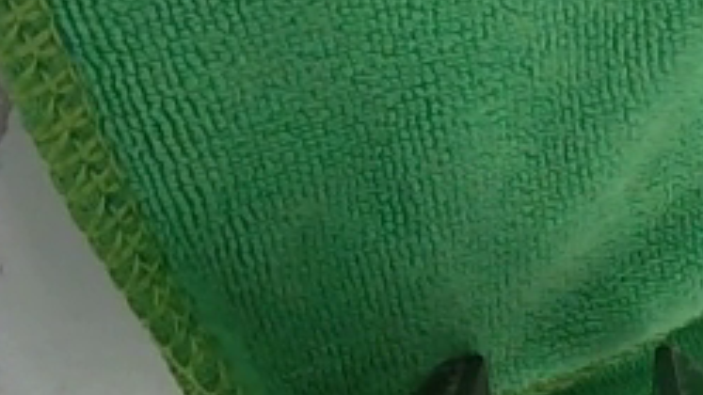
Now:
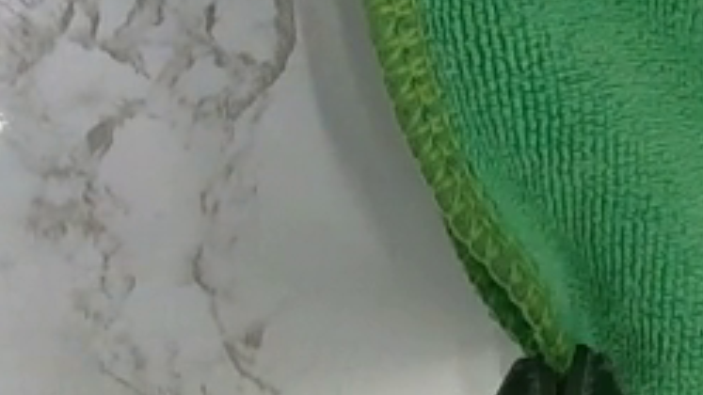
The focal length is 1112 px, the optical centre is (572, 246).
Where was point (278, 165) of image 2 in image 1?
[22, 237]
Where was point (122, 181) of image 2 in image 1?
out of view
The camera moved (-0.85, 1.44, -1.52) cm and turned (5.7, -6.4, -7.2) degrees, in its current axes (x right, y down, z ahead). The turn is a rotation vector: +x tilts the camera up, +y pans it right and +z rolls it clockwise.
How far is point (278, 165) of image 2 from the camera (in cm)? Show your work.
In image 1: (22, 237)
Lens distortion: small
Corrected for the turn = (22, 237) rotated by (-5.7, 6.4, 7.2) degrees = (167, 287)
Parallax in y = 287 − 165 = 122 px
Pixels from centre = 287 − 246 = 41 px
Depth = (focal length × move down − pixels from centre × move ahead) ÷ parallax = (1112 × 1.44 − 41 × (-1.52)) ÷ 122 = (1601.28 − (-62.32)) ÷ 122 = 1663.6 ÷ 122 = 13.6 cm
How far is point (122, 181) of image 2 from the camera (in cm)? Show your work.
In image 1: out of view, so can't triangulate
Estimated depth ≈ 13.2 cm
